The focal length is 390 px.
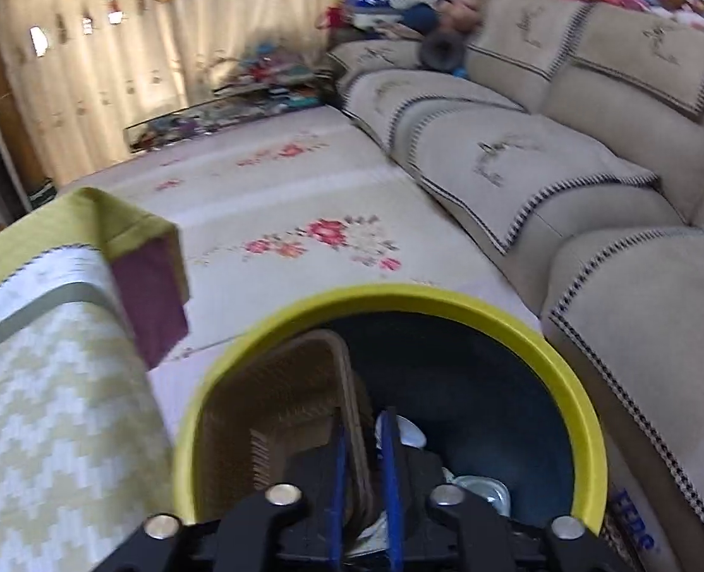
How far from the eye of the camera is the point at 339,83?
1.86 meters

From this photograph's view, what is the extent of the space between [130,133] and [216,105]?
61.0 cm

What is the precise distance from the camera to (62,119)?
6.283 ft

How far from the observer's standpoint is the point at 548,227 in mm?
735

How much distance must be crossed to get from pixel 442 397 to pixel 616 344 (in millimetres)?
460

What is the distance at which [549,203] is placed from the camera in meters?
0.74

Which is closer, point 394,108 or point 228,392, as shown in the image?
point 228,392

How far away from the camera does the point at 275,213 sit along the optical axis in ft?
4.19

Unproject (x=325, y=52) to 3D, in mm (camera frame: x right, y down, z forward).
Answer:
(-183, -1573, 2273)

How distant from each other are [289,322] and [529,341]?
0.15 metres

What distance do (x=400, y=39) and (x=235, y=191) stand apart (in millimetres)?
1185

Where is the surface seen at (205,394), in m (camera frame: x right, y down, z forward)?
(-0.085, 0.061, 0.207)

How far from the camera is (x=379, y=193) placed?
131.9 centimetres

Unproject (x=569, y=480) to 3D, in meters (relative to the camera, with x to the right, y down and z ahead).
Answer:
(0.122, 0.106, 0.173)

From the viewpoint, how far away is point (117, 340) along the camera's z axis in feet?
0.71

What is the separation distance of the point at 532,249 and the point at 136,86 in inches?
103.13

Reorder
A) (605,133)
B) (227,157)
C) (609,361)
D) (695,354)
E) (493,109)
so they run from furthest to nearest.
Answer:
1. (227,157)
2. (493,109)
3. (605,133)
4. (609,361)
5. (695,354)

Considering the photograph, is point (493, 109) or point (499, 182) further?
point (493, 109)

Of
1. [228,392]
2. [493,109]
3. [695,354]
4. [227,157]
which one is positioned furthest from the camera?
[227,157]

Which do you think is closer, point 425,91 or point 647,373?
point 647,373

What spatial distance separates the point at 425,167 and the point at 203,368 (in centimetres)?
86.2

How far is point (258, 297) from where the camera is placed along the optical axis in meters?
0.97

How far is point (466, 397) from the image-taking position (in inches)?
10.65
